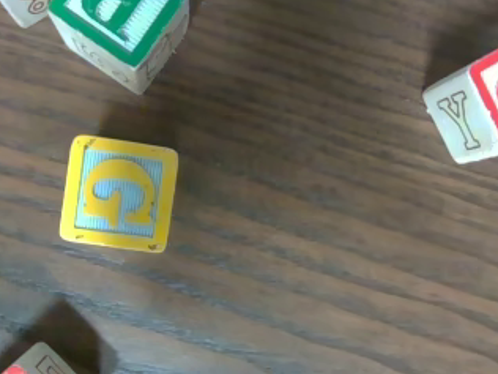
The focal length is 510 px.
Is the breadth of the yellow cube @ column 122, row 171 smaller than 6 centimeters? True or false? true
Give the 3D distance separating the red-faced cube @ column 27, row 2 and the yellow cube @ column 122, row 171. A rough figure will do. 6 centimeters
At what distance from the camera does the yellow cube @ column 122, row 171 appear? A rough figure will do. 14 centimeters
